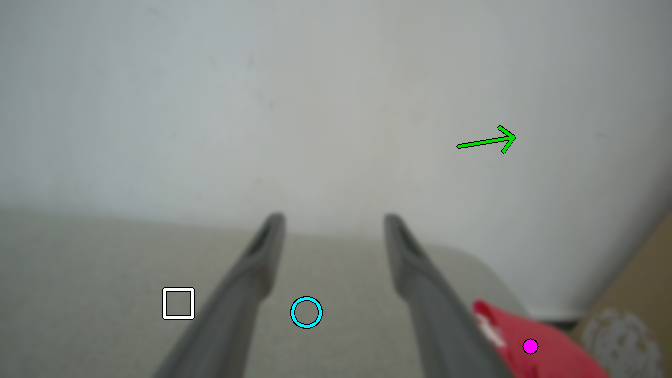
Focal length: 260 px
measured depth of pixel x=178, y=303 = 0.279 metres
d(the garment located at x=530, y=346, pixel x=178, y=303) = 0.373 metres
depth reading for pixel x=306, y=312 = 0.292 metres
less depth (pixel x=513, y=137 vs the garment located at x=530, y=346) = the garment located at x=530, y=346
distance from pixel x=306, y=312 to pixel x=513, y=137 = 0.476 metres
